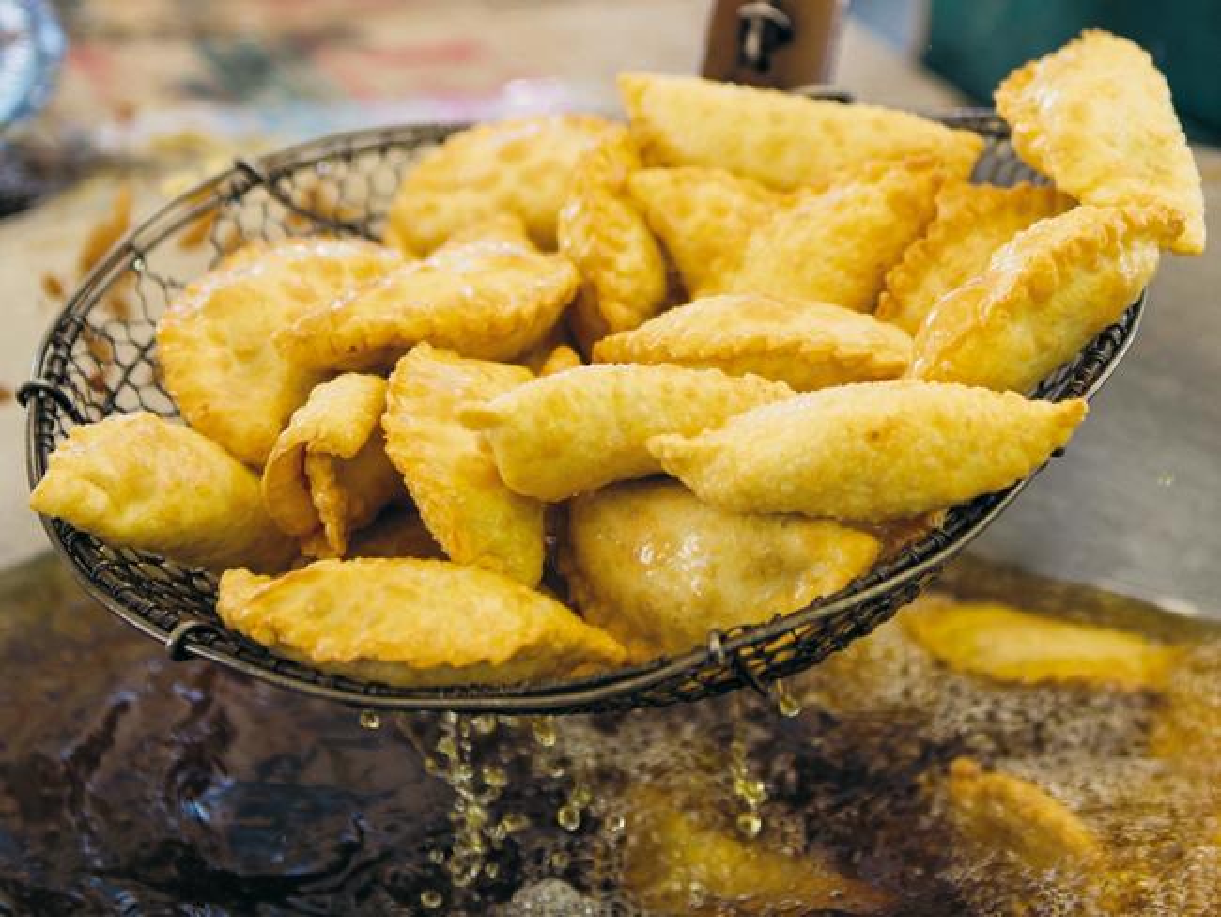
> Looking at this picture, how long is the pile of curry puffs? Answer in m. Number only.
0.295
